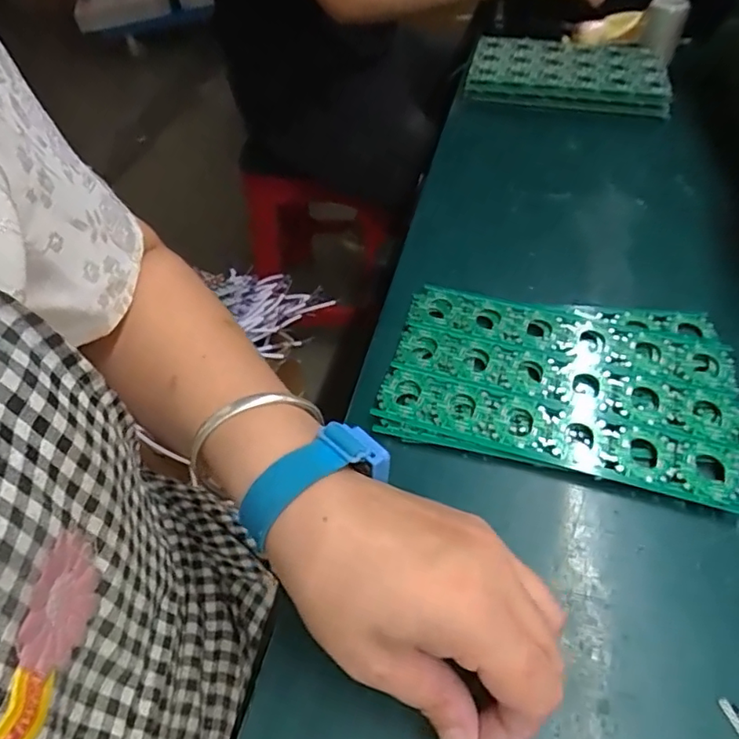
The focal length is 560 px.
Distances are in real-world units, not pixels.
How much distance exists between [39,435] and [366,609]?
120 mm

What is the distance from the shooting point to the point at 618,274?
53.3cm

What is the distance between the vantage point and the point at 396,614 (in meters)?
0.191

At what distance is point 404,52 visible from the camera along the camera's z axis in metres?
0.911

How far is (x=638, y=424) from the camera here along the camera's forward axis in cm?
32.6

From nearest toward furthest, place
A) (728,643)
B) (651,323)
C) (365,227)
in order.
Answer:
(728,643), (651,323), (365,227)

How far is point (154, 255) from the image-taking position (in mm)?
329

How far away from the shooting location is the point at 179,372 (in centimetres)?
27.8

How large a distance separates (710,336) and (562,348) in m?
0.105

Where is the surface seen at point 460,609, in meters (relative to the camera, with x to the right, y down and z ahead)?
(0.030, 0.080, 0.186)

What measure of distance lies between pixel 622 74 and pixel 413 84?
1.358 ft

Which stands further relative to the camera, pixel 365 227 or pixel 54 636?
pixel 365 227

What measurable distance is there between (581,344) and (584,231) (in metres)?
0.175

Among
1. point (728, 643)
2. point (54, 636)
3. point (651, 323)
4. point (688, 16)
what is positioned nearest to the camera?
point (54, 636)

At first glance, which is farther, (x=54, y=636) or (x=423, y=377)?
(x=423, y=377)

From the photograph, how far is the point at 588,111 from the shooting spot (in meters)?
0.622

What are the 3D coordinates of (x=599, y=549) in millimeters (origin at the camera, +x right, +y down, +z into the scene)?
(117, 92, 285)

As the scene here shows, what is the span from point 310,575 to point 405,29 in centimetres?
90.8

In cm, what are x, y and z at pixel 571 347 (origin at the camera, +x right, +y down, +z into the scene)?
(13.3, -1.4, 36.8)

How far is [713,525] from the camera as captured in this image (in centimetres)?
29.5

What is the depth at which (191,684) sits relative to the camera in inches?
10.32

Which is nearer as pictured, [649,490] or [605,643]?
[605,643]

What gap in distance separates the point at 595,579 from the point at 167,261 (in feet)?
0.952
